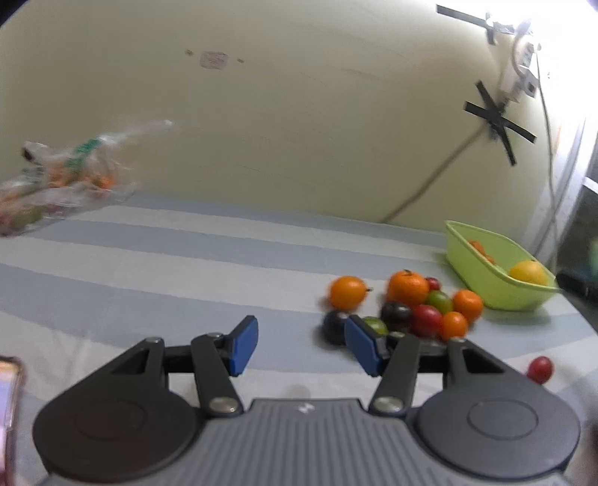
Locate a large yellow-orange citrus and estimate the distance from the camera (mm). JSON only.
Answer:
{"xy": [528, 270], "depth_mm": 293}

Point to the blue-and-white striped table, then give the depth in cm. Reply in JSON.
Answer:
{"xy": [149, 261], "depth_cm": 24.8}

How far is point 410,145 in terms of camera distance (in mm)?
423

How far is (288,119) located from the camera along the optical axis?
377 mm

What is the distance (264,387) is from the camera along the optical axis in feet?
0.54

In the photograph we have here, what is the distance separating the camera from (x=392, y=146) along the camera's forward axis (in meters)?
0.42

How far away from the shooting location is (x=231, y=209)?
1.331ft

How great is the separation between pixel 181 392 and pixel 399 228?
43.5cm

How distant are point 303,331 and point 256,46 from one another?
37.5 centimetres

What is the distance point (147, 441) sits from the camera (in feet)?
0.13

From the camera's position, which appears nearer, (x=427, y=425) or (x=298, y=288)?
(x=427, y=425)

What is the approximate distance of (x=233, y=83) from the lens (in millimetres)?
334

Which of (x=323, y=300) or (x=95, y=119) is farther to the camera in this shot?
(x=95, y=119)

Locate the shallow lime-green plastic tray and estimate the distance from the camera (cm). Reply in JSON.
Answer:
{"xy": [497, 295], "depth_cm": 27.9}

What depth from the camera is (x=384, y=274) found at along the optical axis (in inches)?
12.71

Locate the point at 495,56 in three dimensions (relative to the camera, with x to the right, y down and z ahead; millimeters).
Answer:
(357, -380, 328)

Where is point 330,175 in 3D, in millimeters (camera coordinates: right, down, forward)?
(40, -131, 436)

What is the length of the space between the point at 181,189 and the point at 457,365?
43.9cm

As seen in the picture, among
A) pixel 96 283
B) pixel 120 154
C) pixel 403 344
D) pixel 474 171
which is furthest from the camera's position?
pixel 474 171

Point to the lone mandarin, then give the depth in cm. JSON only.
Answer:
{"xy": [347, 292], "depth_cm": 23.6}

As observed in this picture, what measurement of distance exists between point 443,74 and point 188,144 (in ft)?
1.41
